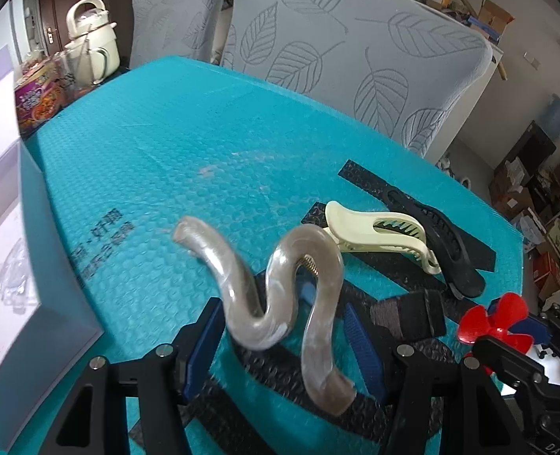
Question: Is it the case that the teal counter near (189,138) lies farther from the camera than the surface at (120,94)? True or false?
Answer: false

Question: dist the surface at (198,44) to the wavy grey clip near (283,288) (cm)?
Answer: 62.2 centimetres

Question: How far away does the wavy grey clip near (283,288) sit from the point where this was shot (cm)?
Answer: 10.2 centimetres

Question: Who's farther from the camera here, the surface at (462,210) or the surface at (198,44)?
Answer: the surface at (198,44)

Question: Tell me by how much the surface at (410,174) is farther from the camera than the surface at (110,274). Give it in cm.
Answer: 7.4 centimetres

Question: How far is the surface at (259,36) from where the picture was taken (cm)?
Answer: 32.3 centimetres

